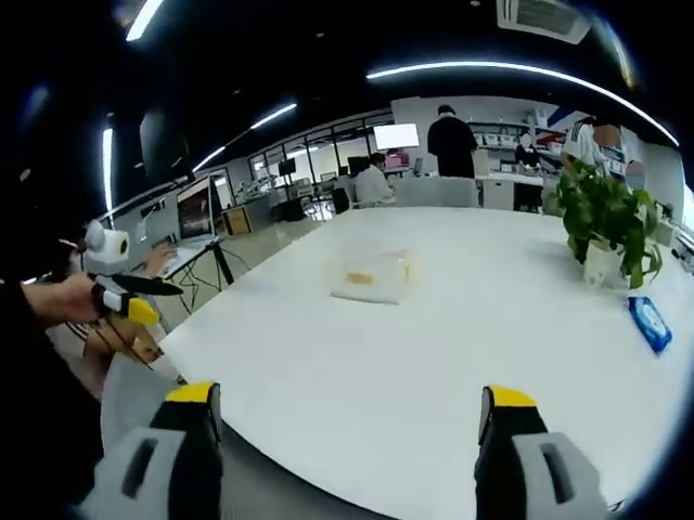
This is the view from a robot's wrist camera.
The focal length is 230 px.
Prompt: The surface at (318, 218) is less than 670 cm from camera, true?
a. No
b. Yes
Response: b. Yes

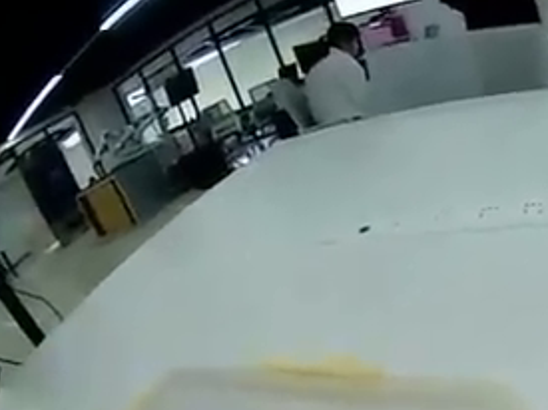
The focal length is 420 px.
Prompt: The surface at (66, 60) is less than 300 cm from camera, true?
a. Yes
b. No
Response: b. No

